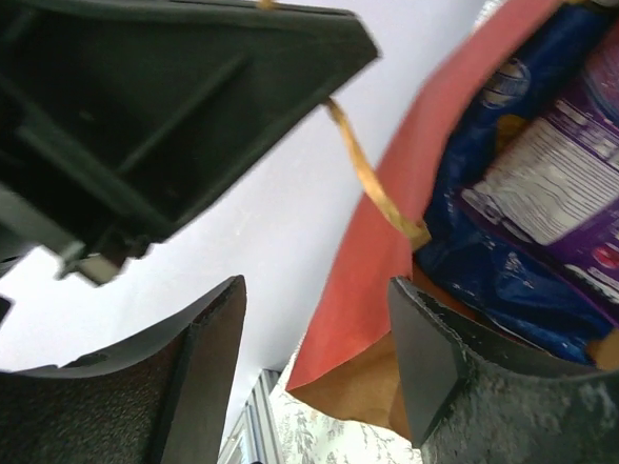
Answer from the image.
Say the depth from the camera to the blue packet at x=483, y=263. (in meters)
I'd estimate 0.281 metres.
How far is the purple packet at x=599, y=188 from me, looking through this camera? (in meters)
It's about 0.210 metres away.
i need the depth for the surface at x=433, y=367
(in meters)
Its depth is about 0.092 metres.
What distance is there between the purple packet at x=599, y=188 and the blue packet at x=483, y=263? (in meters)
Just about 0.089 metres.
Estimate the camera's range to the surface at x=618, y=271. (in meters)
I'd say 0.232 metres.
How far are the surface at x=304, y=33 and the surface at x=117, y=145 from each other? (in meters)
Just about 0.060 metres.
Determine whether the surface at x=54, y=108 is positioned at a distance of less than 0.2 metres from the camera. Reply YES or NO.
YES.
